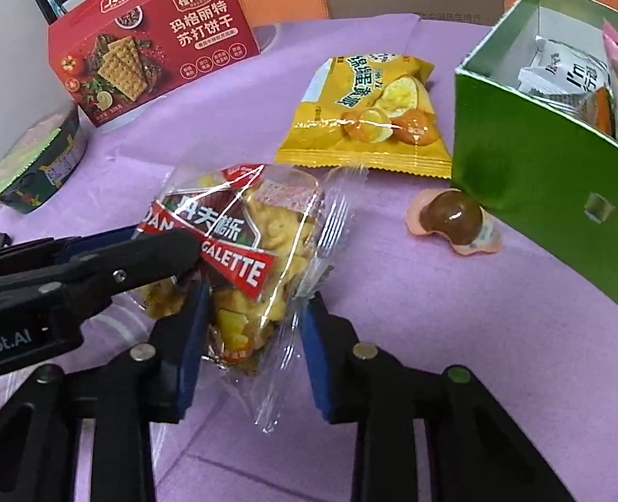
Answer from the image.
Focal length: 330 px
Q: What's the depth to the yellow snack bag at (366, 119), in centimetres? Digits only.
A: 15.1
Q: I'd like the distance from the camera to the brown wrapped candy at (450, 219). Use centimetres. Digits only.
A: 13.5
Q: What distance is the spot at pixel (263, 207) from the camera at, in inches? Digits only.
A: 4.8
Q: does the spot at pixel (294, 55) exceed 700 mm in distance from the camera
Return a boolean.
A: False
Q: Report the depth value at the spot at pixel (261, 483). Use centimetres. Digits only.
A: 10.4
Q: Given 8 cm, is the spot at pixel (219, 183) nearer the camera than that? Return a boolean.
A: False
